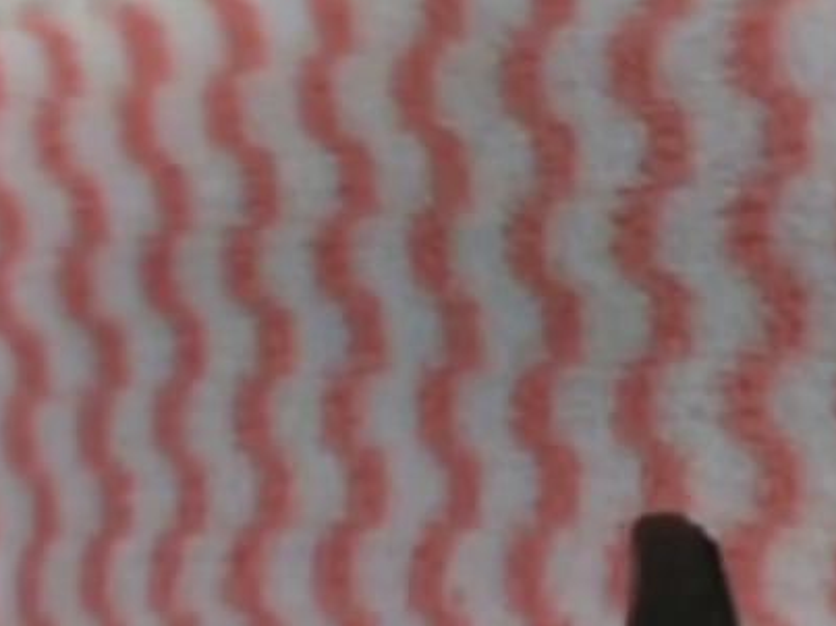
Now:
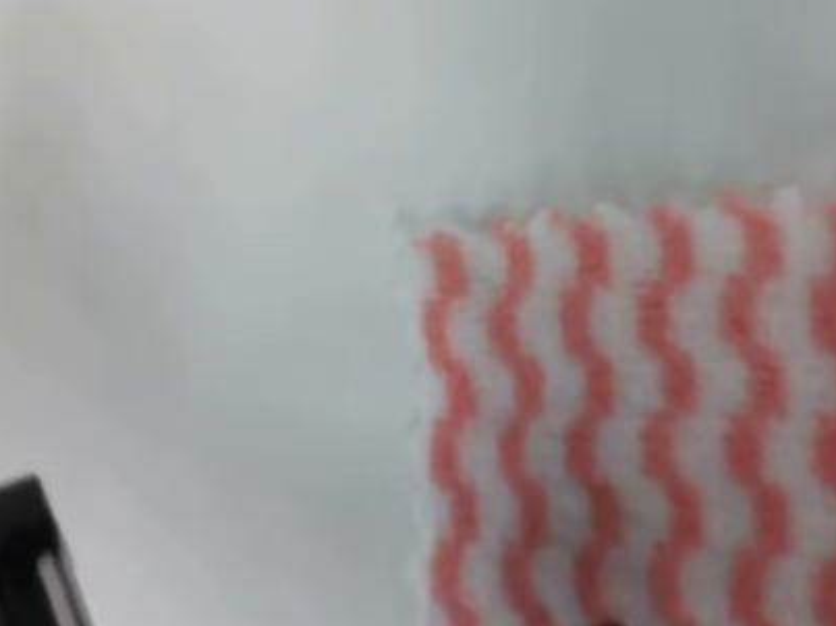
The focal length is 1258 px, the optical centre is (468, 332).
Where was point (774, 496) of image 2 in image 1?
[119, 323]
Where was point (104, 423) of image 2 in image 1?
out of view
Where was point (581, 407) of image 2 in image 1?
out of view
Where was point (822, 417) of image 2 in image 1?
[147, 231]
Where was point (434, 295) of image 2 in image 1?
out of view
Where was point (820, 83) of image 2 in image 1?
out of view
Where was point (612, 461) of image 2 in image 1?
out of view
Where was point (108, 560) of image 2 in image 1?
out of view
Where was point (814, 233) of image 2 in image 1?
[105, 36]
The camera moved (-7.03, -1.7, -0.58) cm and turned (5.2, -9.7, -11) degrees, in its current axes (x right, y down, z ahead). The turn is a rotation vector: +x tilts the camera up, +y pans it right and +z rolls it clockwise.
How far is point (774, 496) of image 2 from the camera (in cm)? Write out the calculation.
Same point in image 1: (119, 323)
Lens distortion: small
Without the rotation = (119, 323) rotated by (-5.2, 9.7, 11) degrees = (336, 391)
Parallax in x = 336 - 774 = -438 px
Pixels from centre = 336 - 468 = -132 px
Depth = (focal length * move right - pixels from centre * move ahead) / parallax = (1258 * (-7.03) - (-132) * (-0.58)) / (-438) = (-8843.74 - 76.56) / (-438) = -8920.3 / (-438) = 20.4 cm
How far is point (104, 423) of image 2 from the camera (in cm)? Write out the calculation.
Same point in image 1: out of view, so can't triangulate
Depth ~ 27.8 cm
